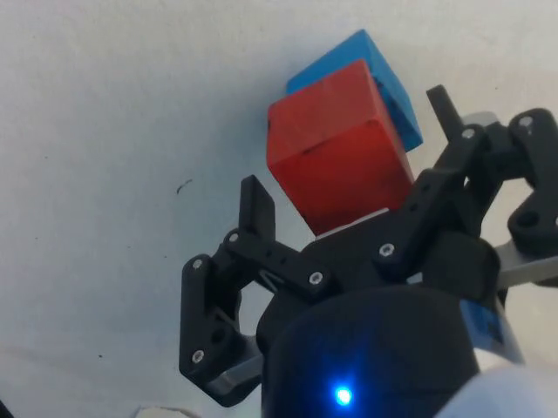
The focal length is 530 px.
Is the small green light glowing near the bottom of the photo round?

The small glowing light near the bottom of the photo is blue, not green.

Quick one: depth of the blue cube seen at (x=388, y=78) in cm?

26.6 cm.

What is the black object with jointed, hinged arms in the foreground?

It is a robotic gripper.

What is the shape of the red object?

A cube

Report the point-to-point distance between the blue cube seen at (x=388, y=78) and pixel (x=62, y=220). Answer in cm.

23.9 cm.

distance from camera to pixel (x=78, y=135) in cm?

32.2 cm.

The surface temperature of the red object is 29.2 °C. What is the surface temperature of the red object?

The surface temperature of the red object is 29.2 °C.

